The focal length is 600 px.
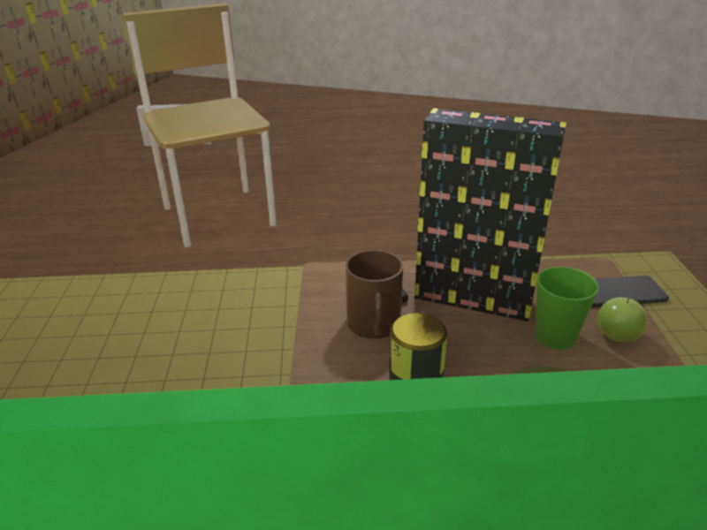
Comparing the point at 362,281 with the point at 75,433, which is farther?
the point at 362,281

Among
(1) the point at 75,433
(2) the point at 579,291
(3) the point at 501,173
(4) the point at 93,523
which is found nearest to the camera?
(1) the point at 75,433

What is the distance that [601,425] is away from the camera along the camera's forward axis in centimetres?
28.0

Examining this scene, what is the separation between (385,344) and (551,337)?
0.25 metres

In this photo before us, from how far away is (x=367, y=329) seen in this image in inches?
36.25

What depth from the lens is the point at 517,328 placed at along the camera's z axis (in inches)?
37.28

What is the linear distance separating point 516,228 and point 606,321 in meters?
0.20

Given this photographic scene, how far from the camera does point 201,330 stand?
951 millimetres

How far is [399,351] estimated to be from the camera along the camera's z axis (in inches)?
29.99

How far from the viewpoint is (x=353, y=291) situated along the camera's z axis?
0.90 m

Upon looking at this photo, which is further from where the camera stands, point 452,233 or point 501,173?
point 452,233

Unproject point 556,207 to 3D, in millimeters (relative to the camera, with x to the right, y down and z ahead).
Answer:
(932, -266, 2754)

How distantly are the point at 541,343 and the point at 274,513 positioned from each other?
27.37 inches

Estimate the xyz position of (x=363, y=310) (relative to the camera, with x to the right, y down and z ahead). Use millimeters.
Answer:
(15, 69, 903)

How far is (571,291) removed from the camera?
0.92 metres

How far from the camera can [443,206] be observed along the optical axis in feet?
2.97

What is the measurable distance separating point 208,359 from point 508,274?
475mm

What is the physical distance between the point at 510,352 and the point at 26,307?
31.33 inches

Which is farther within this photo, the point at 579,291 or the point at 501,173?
the point at 579,291

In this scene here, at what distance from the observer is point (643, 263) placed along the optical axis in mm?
1100

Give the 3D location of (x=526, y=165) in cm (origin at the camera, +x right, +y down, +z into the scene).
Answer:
(23.9, -13.7, 82.8)

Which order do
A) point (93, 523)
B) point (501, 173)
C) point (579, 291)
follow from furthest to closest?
point (579, 291), point (501, 173), point (93, 523)

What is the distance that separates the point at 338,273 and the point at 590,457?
31.79 inches
